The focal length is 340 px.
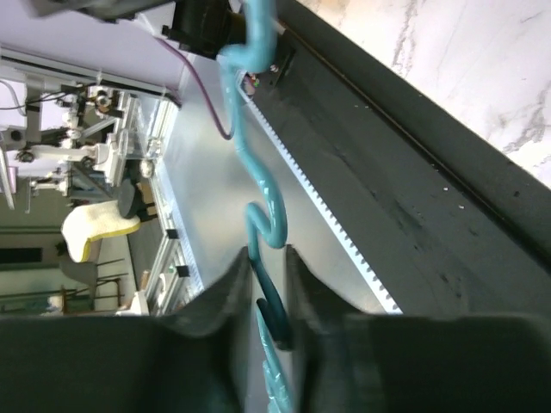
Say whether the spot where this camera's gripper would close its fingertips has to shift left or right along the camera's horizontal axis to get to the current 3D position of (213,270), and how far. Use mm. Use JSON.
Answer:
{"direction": "left", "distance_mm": 111}

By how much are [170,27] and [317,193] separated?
28.1 cm

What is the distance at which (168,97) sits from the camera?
0.82 m

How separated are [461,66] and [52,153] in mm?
1390

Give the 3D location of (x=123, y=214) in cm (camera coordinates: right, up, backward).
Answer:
(-97.7, -4.8, -217.8)

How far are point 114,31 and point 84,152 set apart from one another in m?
0.77

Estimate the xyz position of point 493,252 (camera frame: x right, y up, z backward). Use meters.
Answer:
(0.163, -0.034, -0.248)

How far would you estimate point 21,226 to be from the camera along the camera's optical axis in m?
4.25

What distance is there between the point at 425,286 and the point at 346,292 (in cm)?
9.6

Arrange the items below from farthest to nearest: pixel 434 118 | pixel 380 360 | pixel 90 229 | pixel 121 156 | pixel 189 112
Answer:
1. pixel 90 229
2. pixel 121 156
3. pixel 189 112
4. pixel 434 118
5. pixel 380 360

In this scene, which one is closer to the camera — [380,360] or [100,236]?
[380,360]

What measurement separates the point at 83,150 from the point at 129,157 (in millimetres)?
211

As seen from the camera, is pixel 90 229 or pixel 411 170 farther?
pixel 90 229

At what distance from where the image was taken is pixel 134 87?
0.78 metres

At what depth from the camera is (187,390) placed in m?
0.04

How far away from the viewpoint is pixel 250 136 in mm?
542

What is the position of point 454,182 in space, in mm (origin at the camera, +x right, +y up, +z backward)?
(149, 20, -276)

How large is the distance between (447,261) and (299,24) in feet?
1.20

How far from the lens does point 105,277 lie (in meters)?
4.54

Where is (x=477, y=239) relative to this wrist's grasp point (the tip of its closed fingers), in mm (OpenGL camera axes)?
(159, -4, -109)

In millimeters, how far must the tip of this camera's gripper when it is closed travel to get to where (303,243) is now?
281

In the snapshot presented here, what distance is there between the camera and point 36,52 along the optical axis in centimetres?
66.8

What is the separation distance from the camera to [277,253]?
0.47 m

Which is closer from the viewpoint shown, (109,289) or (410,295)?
(410,295)

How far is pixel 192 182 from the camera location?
0.74m

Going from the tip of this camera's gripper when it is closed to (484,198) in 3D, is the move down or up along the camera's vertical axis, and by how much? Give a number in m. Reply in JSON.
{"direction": "up", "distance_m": 0.028}

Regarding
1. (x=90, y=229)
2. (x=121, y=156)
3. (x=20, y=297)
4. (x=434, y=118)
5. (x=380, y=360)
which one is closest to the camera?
(x=380, y=360)
